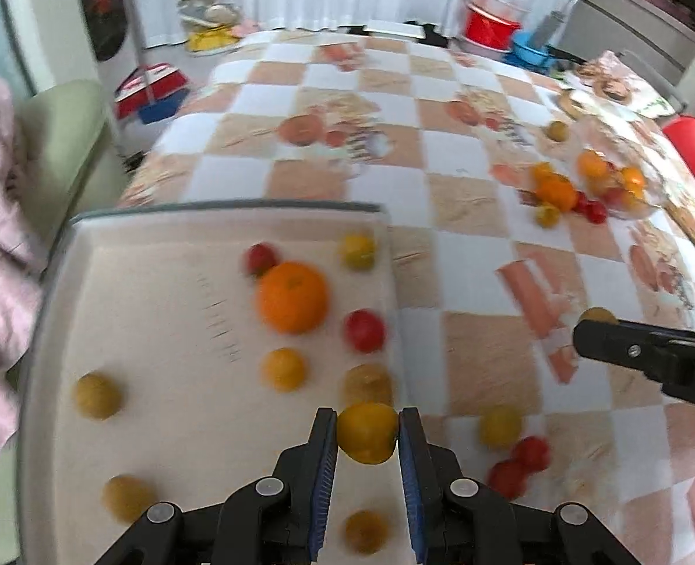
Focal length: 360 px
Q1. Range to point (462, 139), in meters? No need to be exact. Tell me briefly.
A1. Along the camera's viewing axis, point (462, 139) is 0.32 meters out.

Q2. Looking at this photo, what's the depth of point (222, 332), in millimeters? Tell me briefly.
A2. The range from the camera to point (222, 332) is 192 millimeters.

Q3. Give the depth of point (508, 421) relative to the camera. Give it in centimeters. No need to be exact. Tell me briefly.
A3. The range from the camera to point (508, 421) is 16 centimeters.

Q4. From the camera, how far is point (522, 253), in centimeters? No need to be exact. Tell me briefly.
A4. From the lens, point (522, 253) is about 25 centimeters away.

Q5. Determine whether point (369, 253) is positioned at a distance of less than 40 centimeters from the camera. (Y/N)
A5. Y

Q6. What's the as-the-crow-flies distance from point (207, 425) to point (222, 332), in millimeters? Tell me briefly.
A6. distance from point (207, 425) to point (222, 332) is roughly 53 millimeters

